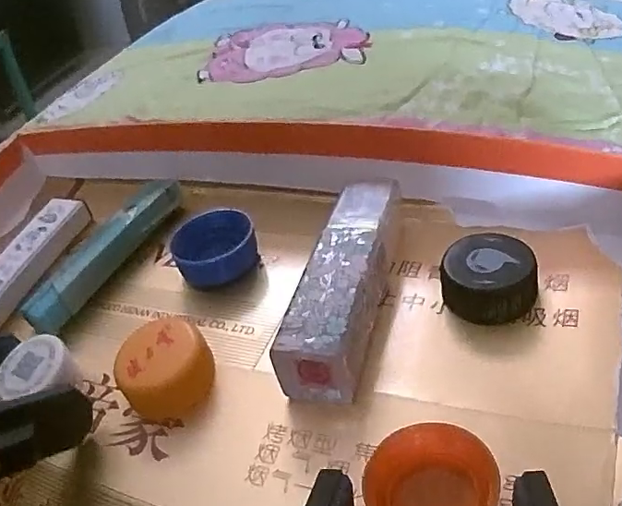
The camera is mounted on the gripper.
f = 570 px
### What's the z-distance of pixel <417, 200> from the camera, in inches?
About 8.0 in.

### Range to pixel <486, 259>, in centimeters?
Around 16.3 cm.

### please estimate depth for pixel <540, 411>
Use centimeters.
Its depth is about 13.2 cm.

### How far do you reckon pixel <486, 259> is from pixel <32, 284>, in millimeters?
Straight line: 182 mm.

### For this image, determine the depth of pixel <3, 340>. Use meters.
Close to 0.179 m.

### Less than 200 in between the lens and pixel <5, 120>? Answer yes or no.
Yes.

